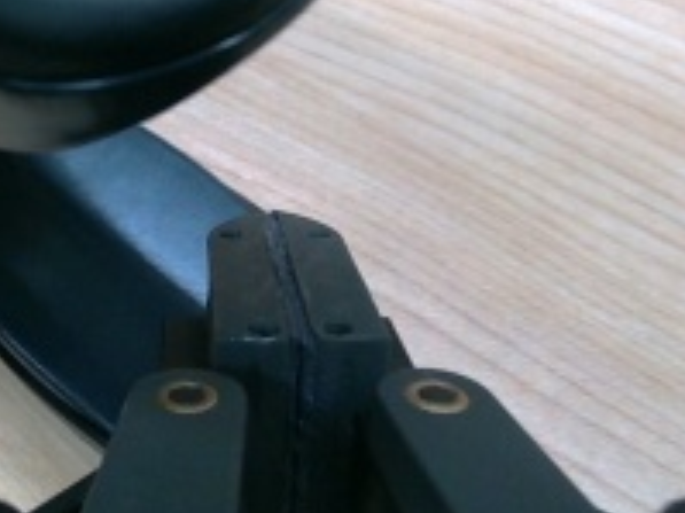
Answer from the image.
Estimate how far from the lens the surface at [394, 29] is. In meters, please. I'd estimate 0.171 metres.
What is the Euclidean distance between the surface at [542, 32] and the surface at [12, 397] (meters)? Looks like 0.134 metres.
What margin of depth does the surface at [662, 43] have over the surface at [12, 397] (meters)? Just about 0.044 metres.
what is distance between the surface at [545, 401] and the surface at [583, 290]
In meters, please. Just about 0.023 metres.
